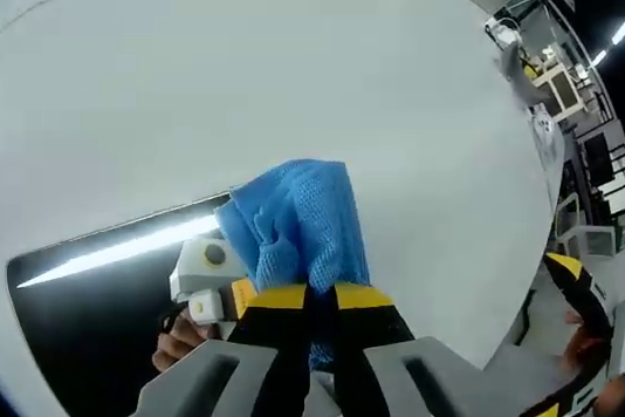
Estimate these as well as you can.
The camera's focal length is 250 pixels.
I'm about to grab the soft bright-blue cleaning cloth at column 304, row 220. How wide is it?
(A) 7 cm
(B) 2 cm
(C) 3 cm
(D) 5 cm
A
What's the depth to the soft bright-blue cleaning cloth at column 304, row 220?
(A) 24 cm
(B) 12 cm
B
